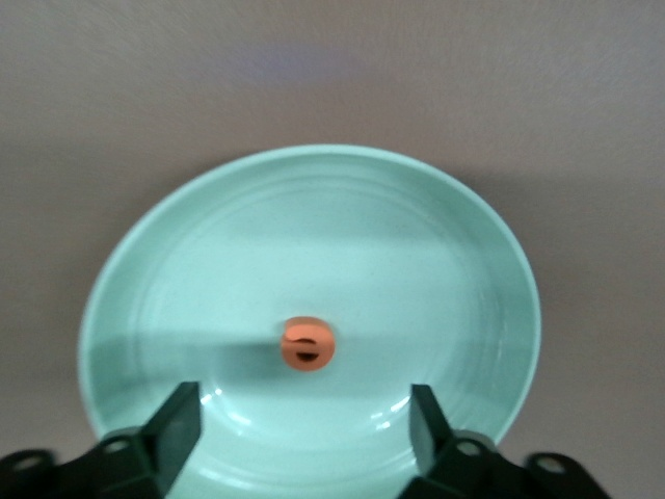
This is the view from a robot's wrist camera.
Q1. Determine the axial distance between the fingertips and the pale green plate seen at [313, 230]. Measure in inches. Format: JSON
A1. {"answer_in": 0.7}

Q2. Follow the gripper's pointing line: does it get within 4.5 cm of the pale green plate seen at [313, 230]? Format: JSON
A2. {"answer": false}

